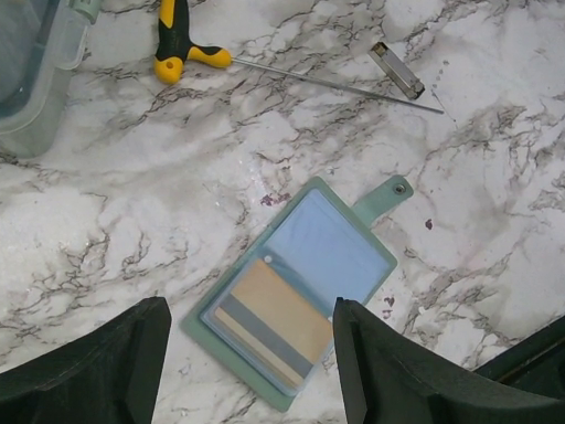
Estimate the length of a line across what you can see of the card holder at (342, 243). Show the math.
Physical span: about 19.3 cm
Edges: (229, 370), (387, 181)
Span in the image = sqrt((387 - 229)^2 + (370 - 181)^2) = 246 px
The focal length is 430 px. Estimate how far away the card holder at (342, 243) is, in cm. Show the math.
Distance = focal length * physical span / span in the image = 430 * 19.3 / 246 = 33.7 cm
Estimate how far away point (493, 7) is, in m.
0.426
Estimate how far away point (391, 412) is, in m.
0.087
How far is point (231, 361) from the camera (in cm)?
31.5
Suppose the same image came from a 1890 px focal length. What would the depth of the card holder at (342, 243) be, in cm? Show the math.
Distance = focal length * physical span / span in the image = 1890 * 19.3 / 246 = 148.3 cm
